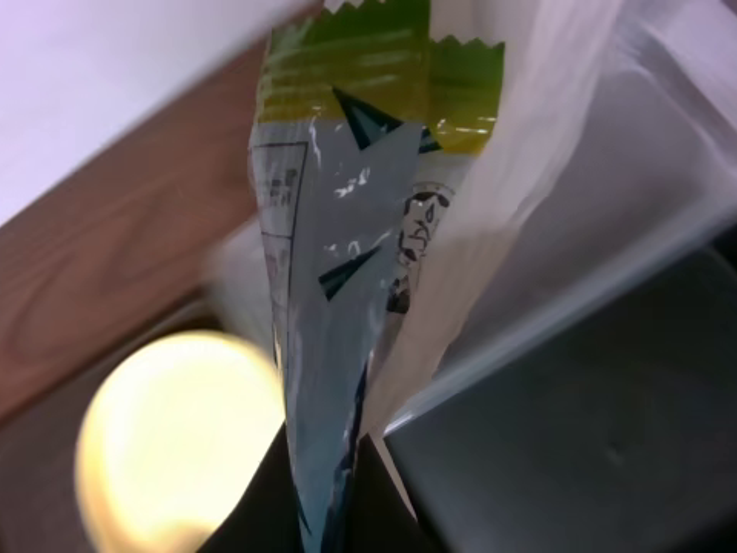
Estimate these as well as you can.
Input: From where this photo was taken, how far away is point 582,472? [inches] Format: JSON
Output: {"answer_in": 12.8}
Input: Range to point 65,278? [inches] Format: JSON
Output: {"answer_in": 15.4}
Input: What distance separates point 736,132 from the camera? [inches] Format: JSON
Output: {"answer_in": 13.1}
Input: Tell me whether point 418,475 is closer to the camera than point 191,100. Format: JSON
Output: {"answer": true}
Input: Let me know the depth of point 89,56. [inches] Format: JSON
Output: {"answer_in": 12.3}
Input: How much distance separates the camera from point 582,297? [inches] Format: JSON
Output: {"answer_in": 13.3}
